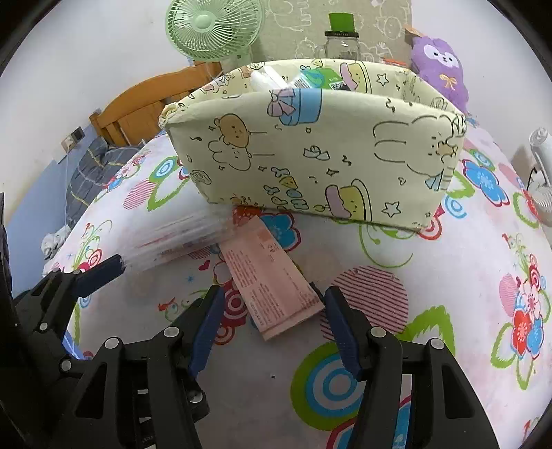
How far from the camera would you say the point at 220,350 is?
118mm

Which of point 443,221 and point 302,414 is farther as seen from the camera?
point 443,221

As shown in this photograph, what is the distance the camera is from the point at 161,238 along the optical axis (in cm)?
17.5

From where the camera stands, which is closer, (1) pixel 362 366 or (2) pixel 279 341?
(1) pixel 362 366

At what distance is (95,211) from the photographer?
0.253m

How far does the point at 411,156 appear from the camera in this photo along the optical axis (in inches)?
3.63

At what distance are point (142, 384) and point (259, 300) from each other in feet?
0.267

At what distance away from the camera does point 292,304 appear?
0.385 ft

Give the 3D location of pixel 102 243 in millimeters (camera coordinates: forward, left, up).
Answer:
(202, 216, -8)

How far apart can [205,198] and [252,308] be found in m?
0.124

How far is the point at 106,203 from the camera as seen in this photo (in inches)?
10.10

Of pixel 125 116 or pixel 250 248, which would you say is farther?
pixel 125 116

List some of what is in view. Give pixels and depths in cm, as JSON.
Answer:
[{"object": "pink box", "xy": [272, 276], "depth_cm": 13.0}]

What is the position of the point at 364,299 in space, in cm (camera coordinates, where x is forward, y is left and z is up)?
(12.2, -5.7, -4.0)

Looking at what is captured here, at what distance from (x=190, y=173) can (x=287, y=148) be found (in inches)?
3.60

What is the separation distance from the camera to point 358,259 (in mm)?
139

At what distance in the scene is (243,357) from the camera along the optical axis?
11.4 centimetres
